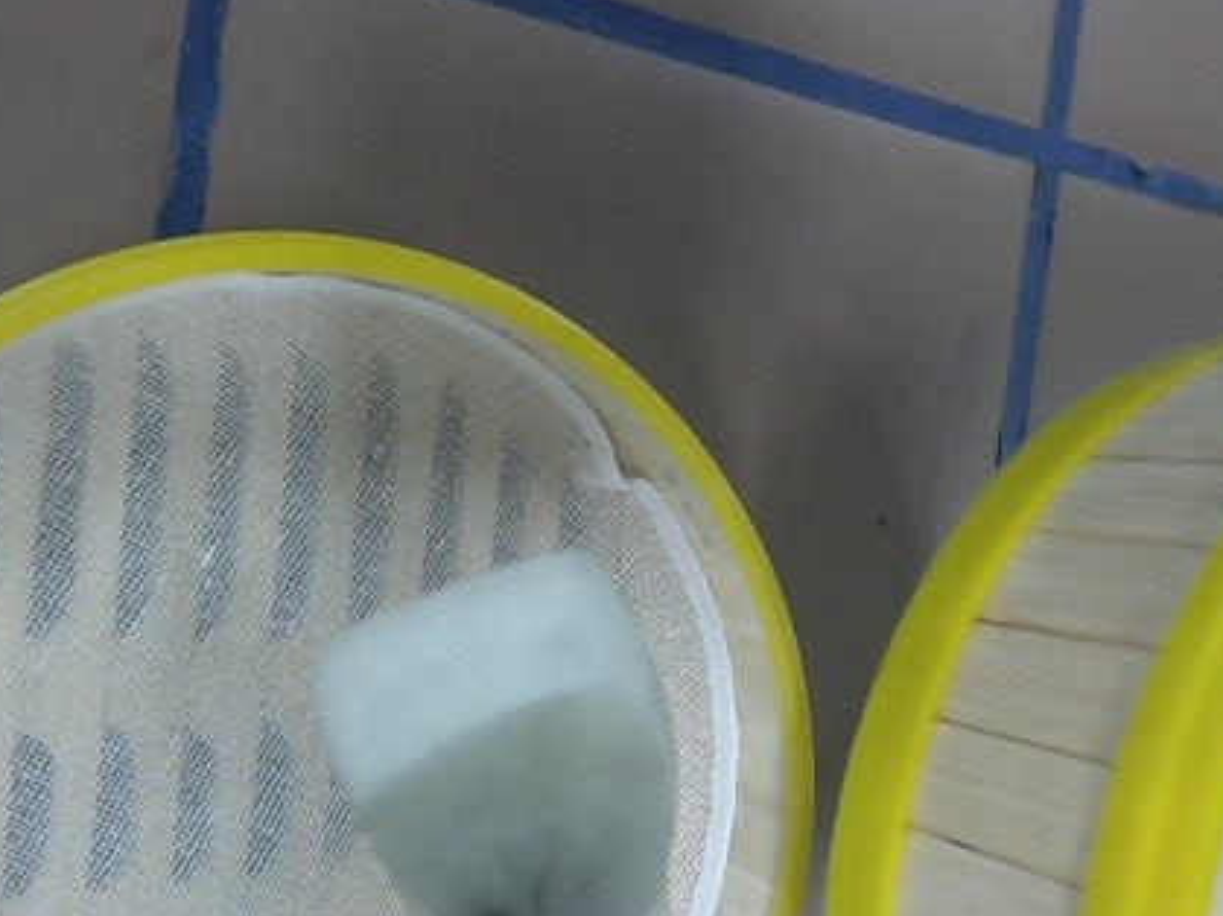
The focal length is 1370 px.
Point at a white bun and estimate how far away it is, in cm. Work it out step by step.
Pixel: (497, 710)
Opposite edges: (405, 897), (679, 760)
Apparent size = √((679 − 405)² + (897 − 760)²) = 306 px
Actual size ≈ 3.6 cm
Depth = focal length × actual size / apparent size = 1370 × 3.6 / 306 = 16.1 cm
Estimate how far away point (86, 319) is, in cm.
25.6
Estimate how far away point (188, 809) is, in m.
0.282
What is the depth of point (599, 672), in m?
0.160
